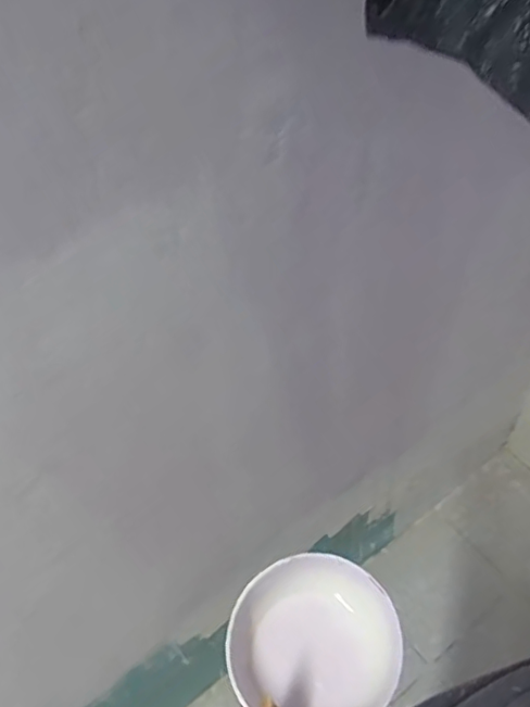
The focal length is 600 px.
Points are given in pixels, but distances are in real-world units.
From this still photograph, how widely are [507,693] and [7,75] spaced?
1.414ft

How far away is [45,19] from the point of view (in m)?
0.34

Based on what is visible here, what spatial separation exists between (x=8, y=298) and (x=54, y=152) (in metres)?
0.11

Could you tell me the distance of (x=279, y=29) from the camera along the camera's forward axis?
43.3 centimetres

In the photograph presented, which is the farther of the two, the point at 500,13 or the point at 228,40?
the point at 228,40

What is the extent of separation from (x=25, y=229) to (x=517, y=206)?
105.8 centimetres

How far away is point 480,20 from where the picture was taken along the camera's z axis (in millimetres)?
261

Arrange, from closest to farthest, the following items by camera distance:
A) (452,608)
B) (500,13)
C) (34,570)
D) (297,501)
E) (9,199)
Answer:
1. (500,13)
2. (9,199)
3. (34,570)
4. (297,501)
5. (452,608)

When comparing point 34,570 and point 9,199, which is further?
point 34,570

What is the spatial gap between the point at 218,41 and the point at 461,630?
4.949ft

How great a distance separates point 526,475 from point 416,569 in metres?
0.40

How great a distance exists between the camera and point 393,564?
61.67 inches

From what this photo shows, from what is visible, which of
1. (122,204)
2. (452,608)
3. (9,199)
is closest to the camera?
(9,199)

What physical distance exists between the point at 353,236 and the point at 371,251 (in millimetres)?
65

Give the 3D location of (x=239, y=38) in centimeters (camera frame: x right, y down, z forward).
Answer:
(-1.7, -21.5, 42.0)

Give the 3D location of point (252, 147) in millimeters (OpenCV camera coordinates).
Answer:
(-9, -166, 492)

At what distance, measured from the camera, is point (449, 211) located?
131.0cm

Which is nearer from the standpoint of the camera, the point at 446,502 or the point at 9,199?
the point at 9,199

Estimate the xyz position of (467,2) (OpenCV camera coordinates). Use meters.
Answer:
(0.087, -0.149, 0.257)

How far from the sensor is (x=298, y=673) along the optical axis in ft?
1.64

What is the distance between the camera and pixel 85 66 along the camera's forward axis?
0.37 meters

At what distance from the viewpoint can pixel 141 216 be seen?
1.525ft

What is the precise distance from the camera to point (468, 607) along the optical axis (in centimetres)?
152.0
